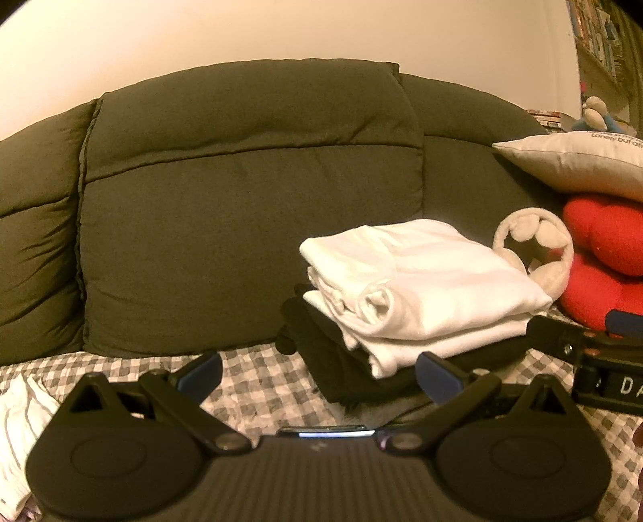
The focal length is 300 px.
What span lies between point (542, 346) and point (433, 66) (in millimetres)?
793

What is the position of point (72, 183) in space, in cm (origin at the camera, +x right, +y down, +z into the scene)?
(-40.9, -16.9, 35.5)

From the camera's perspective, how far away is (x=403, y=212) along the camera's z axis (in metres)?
0.43

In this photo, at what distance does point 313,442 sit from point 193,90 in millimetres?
511

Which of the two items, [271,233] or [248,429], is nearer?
[248,429]

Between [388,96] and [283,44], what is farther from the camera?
[283,44]

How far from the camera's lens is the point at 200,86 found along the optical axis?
381 mm

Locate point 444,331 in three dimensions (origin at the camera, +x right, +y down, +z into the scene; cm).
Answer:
(7.9, 2.9, 17.4)

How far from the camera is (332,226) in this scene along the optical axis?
1.300 feet

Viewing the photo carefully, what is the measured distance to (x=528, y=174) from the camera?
0.47 meters

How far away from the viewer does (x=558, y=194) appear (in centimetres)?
48.2

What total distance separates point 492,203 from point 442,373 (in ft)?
1.65

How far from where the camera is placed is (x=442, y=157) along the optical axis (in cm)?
48.0

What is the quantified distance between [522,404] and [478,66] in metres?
0.96

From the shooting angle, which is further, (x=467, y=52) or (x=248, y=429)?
(x=467, y=52)

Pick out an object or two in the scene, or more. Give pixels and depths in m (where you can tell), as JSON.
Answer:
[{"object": "unfolded white garment", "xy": [20, 434]}, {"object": "black garment", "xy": [342, 361]}, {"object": "red plush cushion", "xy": [617, 235]}, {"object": "white printed pillow", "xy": [579, 165]}, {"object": "folded white garment", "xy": [418, 289], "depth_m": 0.195}]

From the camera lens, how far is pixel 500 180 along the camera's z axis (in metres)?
0.49

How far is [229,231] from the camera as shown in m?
0.38
